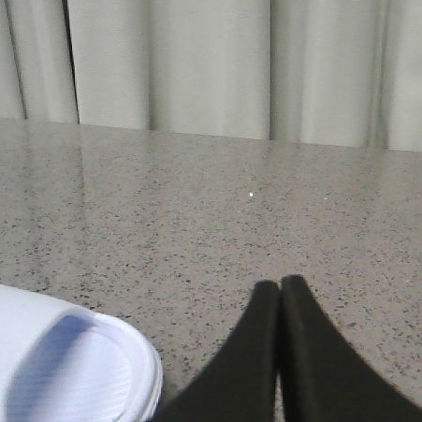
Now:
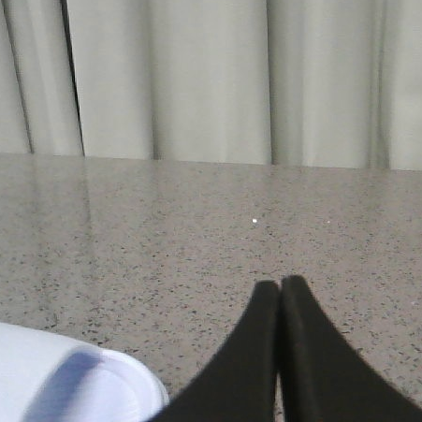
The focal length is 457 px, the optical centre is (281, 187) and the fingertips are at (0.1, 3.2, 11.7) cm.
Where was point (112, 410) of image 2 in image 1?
[103, 372]
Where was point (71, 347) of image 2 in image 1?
[63, 310]
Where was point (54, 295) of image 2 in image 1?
[46, 259]
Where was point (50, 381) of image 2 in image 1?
[40, 342]
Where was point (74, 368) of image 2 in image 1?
[66, 330]
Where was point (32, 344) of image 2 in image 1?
[22, 306]
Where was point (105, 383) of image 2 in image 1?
[97, 346]
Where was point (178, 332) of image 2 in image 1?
[171, 300]
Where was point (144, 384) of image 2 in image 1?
[137, 348]
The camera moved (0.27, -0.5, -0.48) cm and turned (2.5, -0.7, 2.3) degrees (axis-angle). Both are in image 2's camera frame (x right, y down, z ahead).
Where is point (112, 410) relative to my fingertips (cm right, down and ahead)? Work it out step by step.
Match in image 1: (103, 372)
Lens distortion: small
Corrected for the turn = (103, 372) rotated by (-2.5, 0.7, -2.3) degrees = (114, 402)
Parallax in y = 402 - 410 = -8 px, too small to triangulate
Depth by eye ≈ 20.4 cm
Right of the camera ≈ -7.5 cm
Down from the camera ≈ 9.8 cm
From the fingertips = (right, down, depth) - fingertips = (-7.5, 9.8, 20.4) - (0.1, 3.2, 11.7) = (-7.6, 6.6, 8.7) cm
Is that point where the fingertips would close? no
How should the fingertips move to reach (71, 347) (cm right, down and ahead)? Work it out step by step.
Match in image 1: (63, 310)
Lens distortion: small
Corrected for the turn = (63, 310) rotated by (-2.5, 0.7, -2.3) degrees = (73, 340)
Parallax in y = 340 - 347 = -7 px, too small to triangulate
Depth by eye ≈ 21.0 cm
Right of the camera ≈ -9.5 cm
Down from the camera ≈ 7.3 cm
From the fingertips = (right, down, depth) - fingertips = (-9.5, 7.3, 21.0) - (0.1, 3.2, 11.7) = (-9.6, 4.1, 9.3) cm
Is that point where the fingertips would close? no
